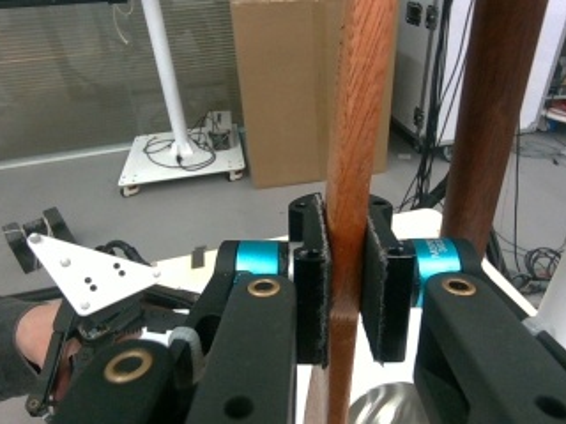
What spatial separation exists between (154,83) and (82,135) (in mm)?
588

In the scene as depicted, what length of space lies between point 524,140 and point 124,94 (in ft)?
8.29

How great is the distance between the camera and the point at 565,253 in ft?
0.39

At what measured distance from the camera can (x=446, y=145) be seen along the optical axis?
213.7 cm

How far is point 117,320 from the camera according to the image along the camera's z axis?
0.993 feet

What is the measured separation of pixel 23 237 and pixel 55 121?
116.4cm

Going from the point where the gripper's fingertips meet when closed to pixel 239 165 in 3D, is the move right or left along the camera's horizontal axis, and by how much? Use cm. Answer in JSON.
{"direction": "left", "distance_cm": 24.9}

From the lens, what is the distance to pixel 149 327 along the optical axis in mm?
327

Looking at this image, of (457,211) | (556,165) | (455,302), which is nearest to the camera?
(455,302)

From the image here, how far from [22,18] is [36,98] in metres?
0.44

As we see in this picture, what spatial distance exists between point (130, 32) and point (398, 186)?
1.77 m

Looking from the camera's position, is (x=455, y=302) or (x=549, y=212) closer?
(x=455, y=302)

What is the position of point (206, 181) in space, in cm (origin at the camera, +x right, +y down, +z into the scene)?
(-42.7, -17.3, 216.4)

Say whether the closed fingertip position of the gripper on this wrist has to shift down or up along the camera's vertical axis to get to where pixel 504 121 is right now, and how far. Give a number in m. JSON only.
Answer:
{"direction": "up", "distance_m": 0.034}

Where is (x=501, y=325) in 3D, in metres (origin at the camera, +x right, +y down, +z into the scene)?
(0.033, 0.017, 0.056)

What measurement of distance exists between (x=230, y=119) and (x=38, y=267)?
1.31m

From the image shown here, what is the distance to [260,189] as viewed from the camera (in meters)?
2.04

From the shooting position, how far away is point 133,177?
2086 millimetres

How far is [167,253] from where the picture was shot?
167.5 centimetres

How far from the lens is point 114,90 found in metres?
2.41

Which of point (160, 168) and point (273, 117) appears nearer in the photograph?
point (273, 117)

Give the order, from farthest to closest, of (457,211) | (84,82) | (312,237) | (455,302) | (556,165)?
(84,82) > (556,165) > (457,211) > (312,237) > (455,302)

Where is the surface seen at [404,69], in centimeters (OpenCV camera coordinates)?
(69.3, -81.4, 216.6)

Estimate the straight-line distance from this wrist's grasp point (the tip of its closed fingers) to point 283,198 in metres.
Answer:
1.84

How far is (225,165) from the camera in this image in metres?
2.13

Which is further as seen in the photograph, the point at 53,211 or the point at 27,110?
the point at 27,110

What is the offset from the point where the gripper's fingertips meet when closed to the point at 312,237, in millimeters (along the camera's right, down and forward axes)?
(-7, -1, -28)
